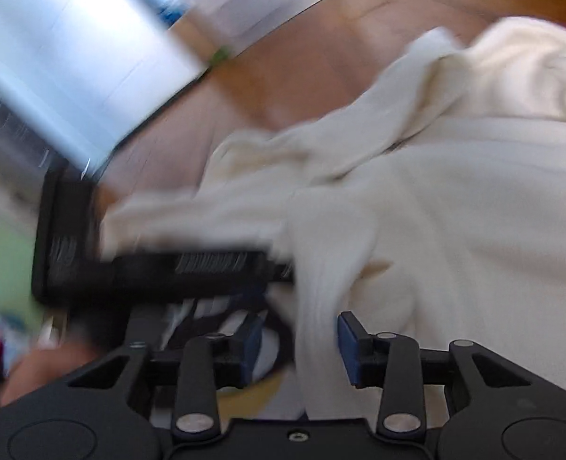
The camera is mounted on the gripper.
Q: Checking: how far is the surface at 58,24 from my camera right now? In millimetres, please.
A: 1116 mm
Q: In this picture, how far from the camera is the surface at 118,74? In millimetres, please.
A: 1354 mm
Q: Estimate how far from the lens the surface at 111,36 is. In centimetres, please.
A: 120.2 cm
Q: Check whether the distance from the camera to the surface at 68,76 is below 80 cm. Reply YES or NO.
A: NO
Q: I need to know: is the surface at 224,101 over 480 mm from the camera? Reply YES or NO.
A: YES
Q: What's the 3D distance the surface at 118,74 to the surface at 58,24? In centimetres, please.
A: 40.2 cm
